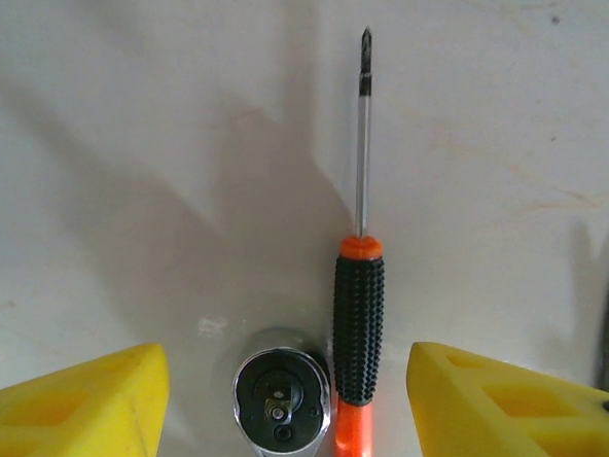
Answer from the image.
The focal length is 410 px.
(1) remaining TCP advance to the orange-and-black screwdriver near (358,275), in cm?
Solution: 1.6 centimetres
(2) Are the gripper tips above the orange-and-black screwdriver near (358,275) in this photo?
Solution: No
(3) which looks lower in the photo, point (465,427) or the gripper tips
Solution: Point (465,427)
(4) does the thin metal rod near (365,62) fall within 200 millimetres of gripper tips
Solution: Yes
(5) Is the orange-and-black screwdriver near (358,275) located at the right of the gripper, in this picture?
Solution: Yes
